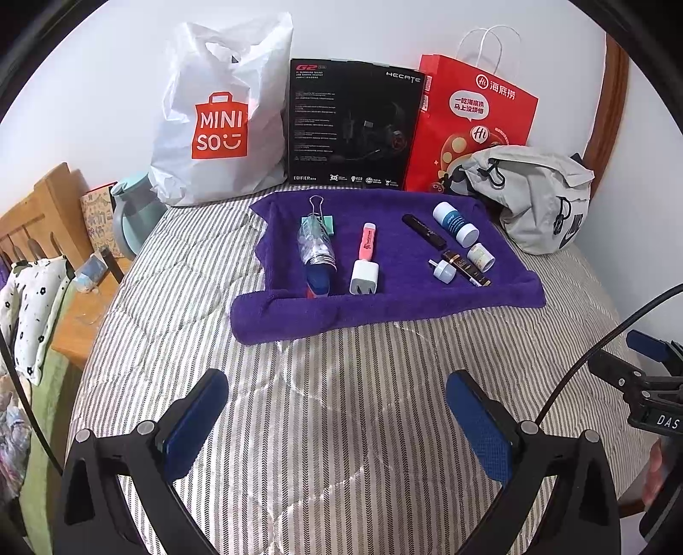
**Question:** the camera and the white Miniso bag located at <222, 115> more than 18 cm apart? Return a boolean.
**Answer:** true

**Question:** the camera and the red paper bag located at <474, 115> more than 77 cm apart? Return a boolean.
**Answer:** false

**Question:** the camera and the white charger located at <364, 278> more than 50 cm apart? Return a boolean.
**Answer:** false

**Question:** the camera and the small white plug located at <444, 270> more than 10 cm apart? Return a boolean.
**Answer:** true

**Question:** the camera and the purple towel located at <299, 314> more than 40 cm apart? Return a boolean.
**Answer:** false

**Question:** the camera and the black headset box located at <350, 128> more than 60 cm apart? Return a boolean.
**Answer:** false

